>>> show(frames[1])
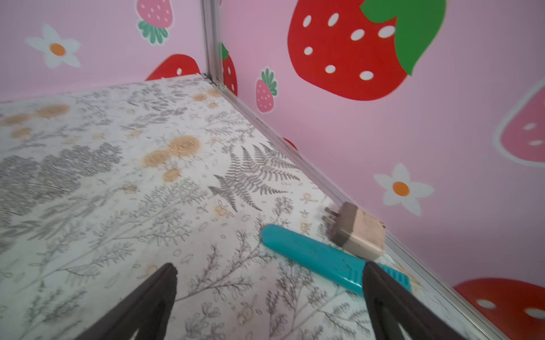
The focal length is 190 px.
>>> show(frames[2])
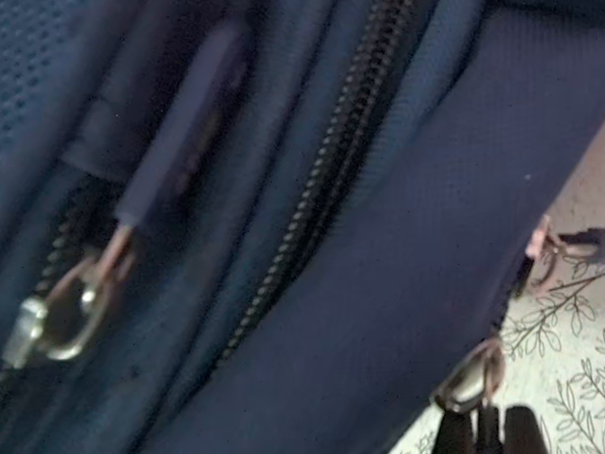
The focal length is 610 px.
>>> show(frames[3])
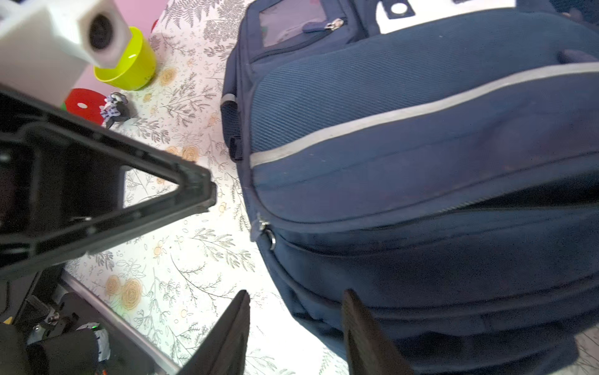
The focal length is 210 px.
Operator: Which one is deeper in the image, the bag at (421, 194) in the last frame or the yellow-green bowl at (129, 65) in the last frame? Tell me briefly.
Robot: Probably the yellow-green bowl.
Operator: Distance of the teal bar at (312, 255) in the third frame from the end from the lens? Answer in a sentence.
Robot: I'd say 17.9 cm.
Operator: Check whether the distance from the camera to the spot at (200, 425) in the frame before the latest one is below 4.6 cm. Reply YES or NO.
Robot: NO
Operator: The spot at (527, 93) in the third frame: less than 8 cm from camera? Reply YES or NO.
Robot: NO
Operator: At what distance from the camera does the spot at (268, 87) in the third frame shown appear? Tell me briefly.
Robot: Close to 16.2 cm.
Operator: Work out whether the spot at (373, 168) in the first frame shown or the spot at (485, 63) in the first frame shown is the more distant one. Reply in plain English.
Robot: Looks like the spot at (373, 168) in the first frame shown.
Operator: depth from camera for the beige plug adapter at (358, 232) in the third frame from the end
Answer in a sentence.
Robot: It's about 18.9 cm away.
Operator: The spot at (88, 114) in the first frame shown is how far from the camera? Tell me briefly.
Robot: Maybe 30.7 cm.
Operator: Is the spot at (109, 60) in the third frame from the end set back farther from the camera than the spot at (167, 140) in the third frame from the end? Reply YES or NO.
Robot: YES
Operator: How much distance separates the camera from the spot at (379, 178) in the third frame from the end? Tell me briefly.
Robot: Roughly 26.4 cm from the viewpoint.
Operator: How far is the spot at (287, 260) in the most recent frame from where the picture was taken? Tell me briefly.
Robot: About 13.8 cm.
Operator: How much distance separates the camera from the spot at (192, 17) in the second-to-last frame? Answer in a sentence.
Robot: The camera is 8.5 cm from the spot at (192, 17) in the second-to-last frame.
